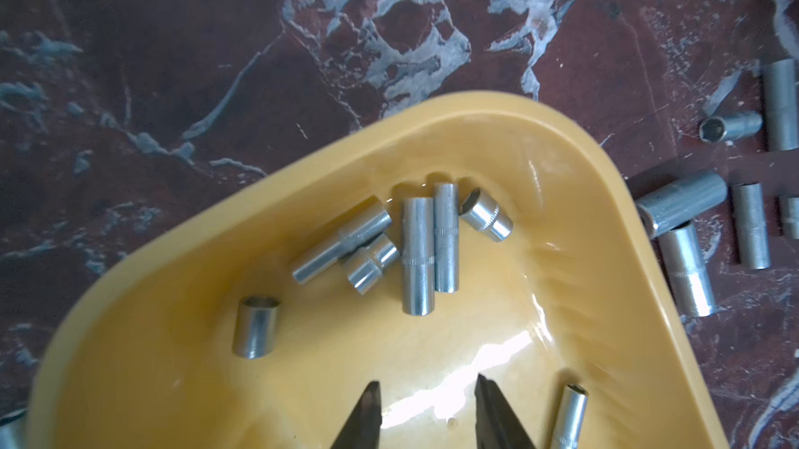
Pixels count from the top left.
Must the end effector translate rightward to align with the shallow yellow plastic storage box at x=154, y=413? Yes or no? No
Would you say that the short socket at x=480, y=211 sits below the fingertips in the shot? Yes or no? No
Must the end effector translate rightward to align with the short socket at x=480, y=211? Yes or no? Yes
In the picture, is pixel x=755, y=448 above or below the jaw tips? Below
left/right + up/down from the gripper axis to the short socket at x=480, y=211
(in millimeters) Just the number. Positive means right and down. (22, -32)
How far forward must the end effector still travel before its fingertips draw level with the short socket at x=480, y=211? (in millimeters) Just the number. 60
